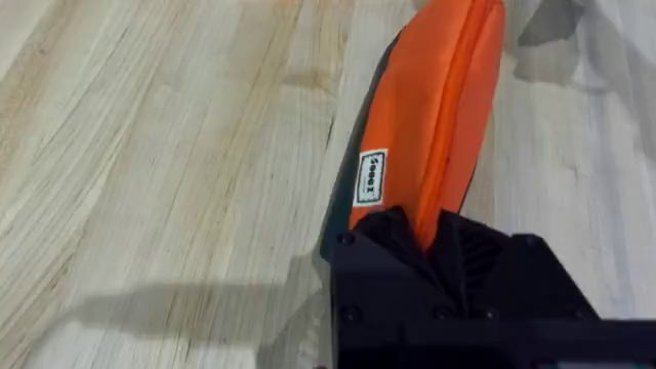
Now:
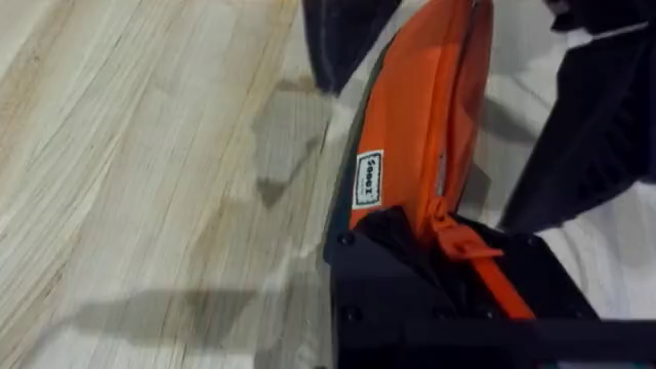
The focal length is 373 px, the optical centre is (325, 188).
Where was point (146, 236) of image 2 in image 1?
[151, 230]
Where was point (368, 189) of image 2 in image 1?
[370, 187]
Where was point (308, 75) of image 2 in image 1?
[313, 68]
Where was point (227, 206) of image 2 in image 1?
[231, 201]
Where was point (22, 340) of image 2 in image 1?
[29, 332]
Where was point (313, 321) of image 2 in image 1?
[316, 316]
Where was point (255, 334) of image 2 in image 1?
[259, 329]
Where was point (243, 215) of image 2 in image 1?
[247, 210]
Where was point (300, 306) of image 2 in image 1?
[304, 302]
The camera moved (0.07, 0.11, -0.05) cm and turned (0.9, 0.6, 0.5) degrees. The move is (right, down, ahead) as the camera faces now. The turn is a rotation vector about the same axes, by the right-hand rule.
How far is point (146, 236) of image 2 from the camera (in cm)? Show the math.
Same point in image 1: (151, 230)
Lens distortion: small
With the camera's turn undone = (151, 230) rotated by (-0.9, -0.6, -0.5) degrees = (146, 238)
Shift in y = 238 - 236 = 2 px, too small to triangulate
Estimated depth ≈ 23.7 cm
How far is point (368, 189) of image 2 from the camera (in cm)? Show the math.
Same point in image 1: (370, 187)
Lens distortion: small
With the camera's turn undone = (370, 187) rotated by (-0.9, -0.6, -0.5) degrees = (366, 192)
Shift in y = 192 - 189 = 3 px, too small to triangulate
Estimated depth ≈ 20.5 cm
